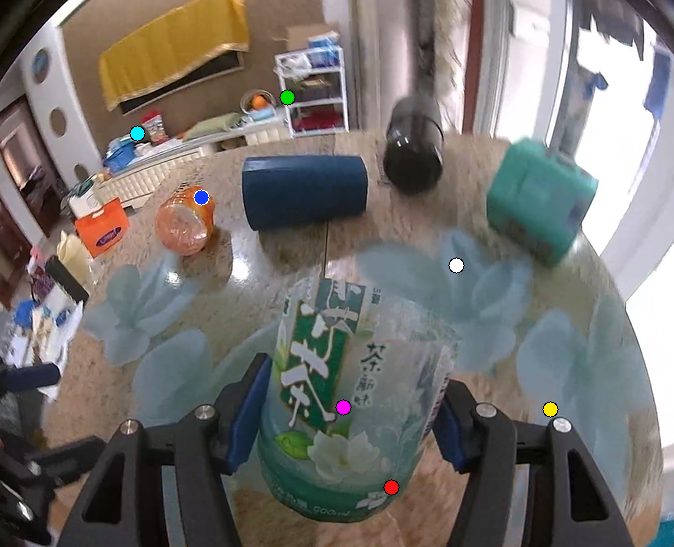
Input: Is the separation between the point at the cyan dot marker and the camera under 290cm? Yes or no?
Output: yes
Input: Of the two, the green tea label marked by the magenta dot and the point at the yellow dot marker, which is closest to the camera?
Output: green tea label marked by the magenta dot
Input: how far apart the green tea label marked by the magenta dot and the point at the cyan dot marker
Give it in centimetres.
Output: 250.1
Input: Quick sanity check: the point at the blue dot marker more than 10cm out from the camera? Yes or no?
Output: yes
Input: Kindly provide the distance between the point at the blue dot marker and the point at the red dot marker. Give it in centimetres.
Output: 29.1
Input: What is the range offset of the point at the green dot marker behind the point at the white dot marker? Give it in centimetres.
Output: 100.7
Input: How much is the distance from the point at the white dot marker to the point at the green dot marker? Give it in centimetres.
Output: 141.5
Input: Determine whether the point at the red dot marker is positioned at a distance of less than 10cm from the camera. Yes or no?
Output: yes
